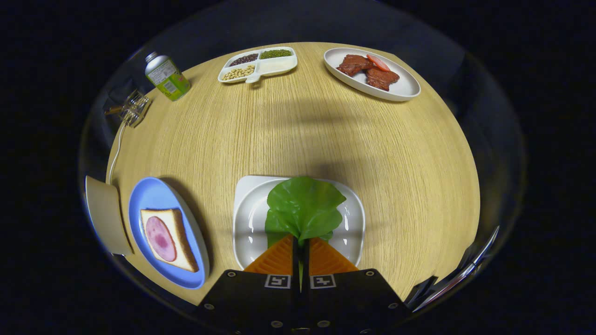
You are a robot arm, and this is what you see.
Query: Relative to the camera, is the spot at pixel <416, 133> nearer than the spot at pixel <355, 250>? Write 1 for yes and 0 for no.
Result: 0
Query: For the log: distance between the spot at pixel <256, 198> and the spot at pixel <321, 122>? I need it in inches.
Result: 5.3 inches
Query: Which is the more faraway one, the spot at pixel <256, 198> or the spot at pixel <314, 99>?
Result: the spot at pixel <314, 99>
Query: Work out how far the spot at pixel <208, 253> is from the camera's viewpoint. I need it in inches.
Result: 5.9 inches
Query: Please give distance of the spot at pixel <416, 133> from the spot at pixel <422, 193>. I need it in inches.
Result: 4.1 inches
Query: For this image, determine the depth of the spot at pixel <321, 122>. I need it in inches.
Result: 7.4 inches
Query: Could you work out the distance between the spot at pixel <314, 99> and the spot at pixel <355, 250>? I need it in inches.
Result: 9.1 inches
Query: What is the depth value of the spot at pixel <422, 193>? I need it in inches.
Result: 6.4 inches
